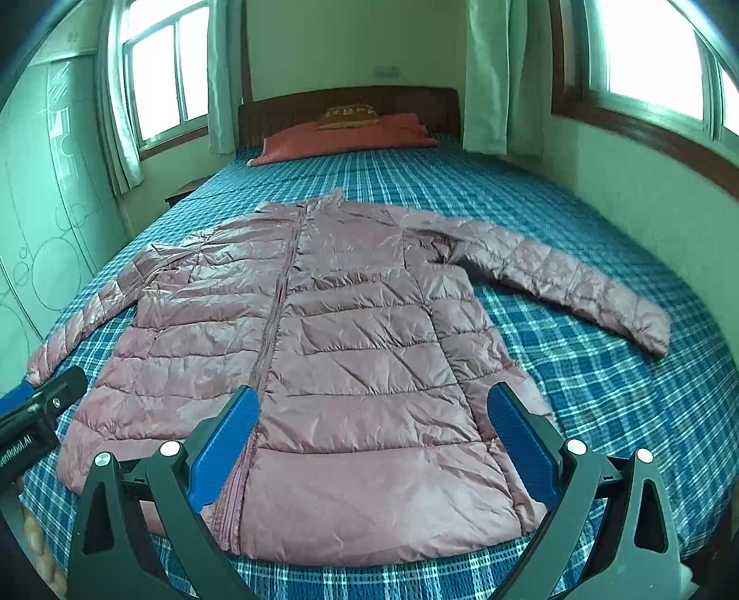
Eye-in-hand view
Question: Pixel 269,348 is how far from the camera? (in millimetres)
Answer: 274 millimetres or so.

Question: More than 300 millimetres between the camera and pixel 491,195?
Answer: yes

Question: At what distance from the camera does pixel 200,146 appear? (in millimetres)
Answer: Depth: 1628 millimetres.

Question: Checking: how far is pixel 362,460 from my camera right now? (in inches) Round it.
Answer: Somewhere near 7 inches.

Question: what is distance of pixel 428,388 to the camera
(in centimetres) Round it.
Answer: That's 23 centimetres.

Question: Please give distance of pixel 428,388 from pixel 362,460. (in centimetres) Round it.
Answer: That's roughly 9 centimetres.

